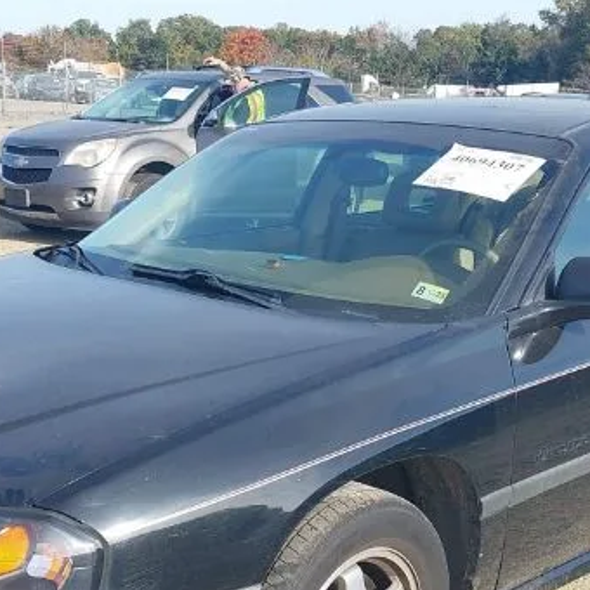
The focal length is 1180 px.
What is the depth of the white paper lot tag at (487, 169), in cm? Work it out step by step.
Edges: (412, 184), (546, 162)
Real size ≈ 39.6 cm
Size in pixels = sqrt((546 - 412)^2 + (184 - 162)^2) = 136 px
Depth = focal length * real size / size in pixels = 1180 * 39.6 / 136 = 343.6 cm
